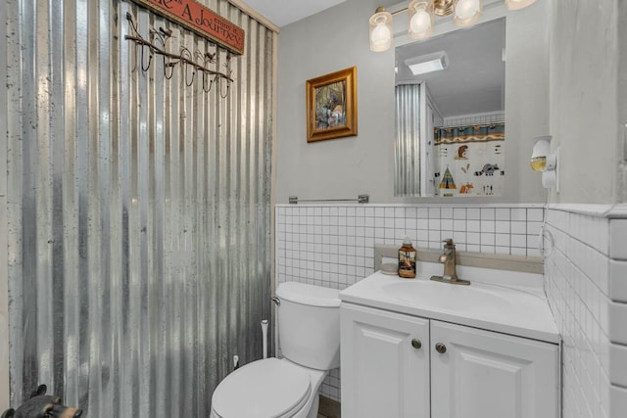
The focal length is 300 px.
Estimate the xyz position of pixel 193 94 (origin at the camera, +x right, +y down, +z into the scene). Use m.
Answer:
(-0.62, -0.59, 1.54)

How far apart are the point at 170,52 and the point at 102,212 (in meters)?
0.82

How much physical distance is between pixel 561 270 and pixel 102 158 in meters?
1.61

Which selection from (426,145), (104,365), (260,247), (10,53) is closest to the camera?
(10,53)

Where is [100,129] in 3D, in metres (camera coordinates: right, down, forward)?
(-0.84, -0.31, 1.19)

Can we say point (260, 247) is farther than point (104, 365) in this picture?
Yes

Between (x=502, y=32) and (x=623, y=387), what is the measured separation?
1463mm

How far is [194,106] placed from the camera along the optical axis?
5.08 ft

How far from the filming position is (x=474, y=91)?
1407 millimetres

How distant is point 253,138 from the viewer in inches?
74.5

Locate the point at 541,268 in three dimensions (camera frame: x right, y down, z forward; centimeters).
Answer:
(97, 25, 127)

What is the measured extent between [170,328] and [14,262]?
0.67 m

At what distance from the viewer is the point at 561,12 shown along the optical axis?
897 millimetres

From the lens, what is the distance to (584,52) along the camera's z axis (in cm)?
60

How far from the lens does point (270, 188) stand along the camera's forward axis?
2.04 meters

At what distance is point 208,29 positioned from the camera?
5.12 feet

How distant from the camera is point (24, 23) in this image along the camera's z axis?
1004 mm

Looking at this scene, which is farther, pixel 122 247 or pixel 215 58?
pixel 215 58

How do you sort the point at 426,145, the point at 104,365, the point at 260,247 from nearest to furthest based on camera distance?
1. the point at 104,365
2. the point at 426,145
3. the point at 260,247

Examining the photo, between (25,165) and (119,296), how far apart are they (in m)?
0.58

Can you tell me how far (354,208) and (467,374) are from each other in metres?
0.97

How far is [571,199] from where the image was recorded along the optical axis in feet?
2.35
